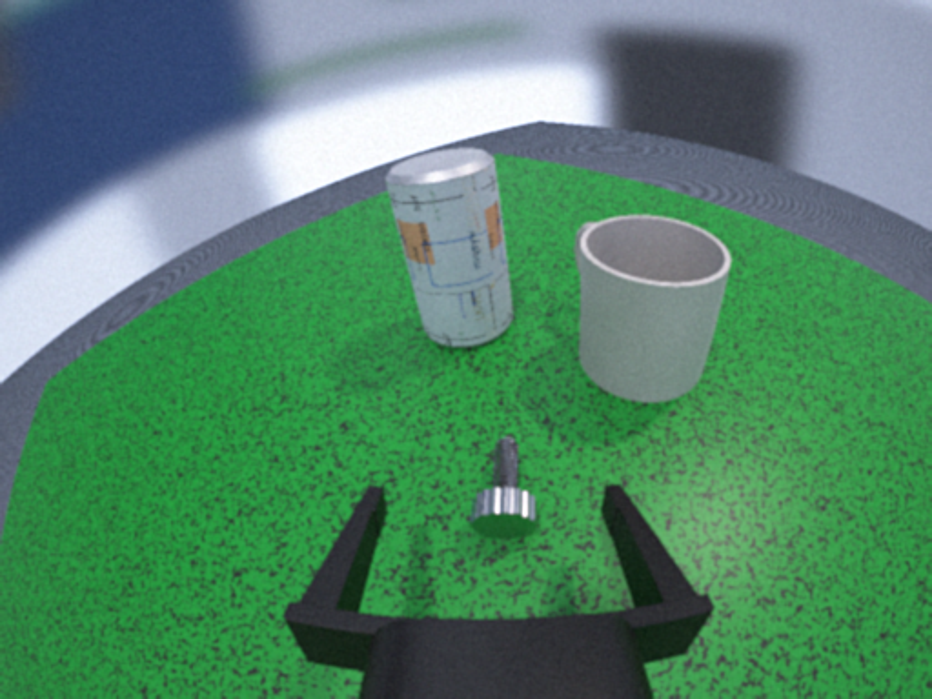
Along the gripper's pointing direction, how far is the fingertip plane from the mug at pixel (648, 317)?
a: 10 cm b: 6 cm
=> b
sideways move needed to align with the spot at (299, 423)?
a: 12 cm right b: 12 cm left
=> b
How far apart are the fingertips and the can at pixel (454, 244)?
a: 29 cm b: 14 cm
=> b
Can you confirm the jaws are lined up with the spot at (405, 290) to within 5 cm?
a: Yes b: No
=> b
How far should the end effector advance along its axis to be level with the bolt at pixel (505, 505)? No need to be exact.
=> 1 cm
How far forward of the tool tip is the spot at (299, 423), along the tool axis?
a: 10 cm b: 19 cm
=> a
